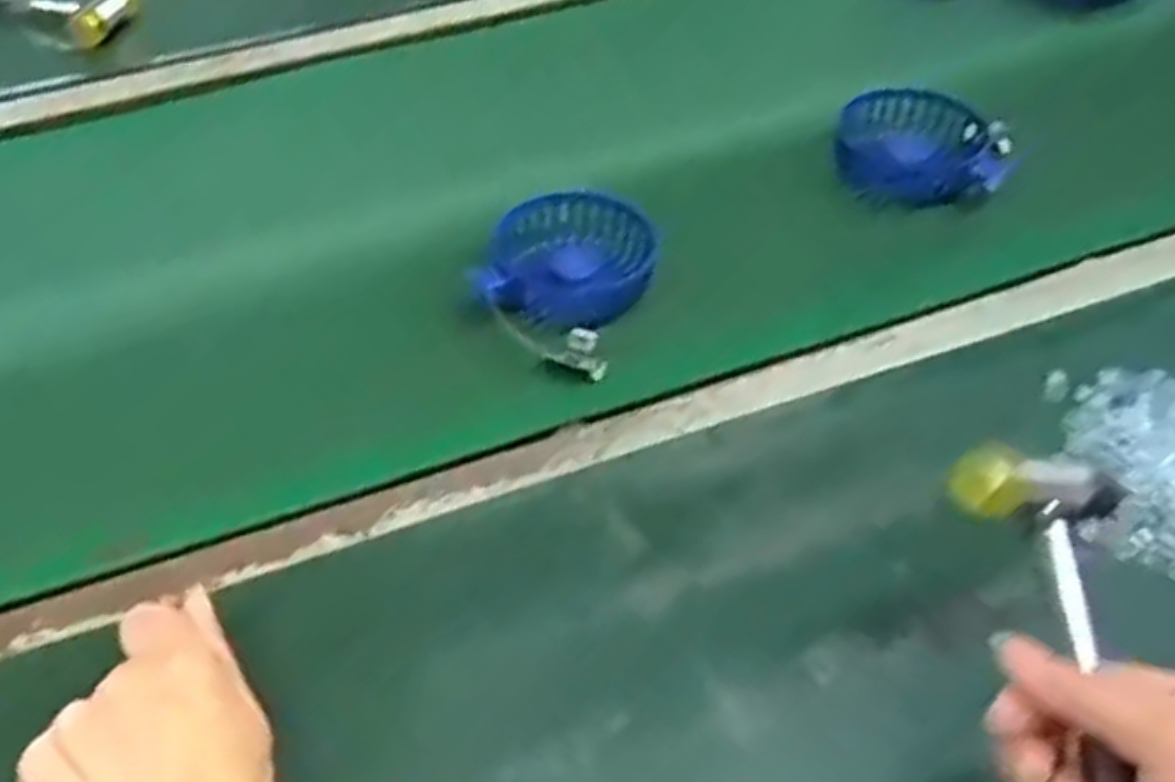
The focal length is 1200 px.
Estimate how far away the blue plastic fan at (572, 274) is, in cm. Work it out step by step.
Opposite edges: (608, 194), (529, 351)
Actual span ~ 9.8 cm
Apparent span = sqrt((608 - 529)**2 + (351 - 194)**2) = 176 px
Distance = focal length * actual span / apparent span = 1200 * 9.8 / 176 = 66.8 cm
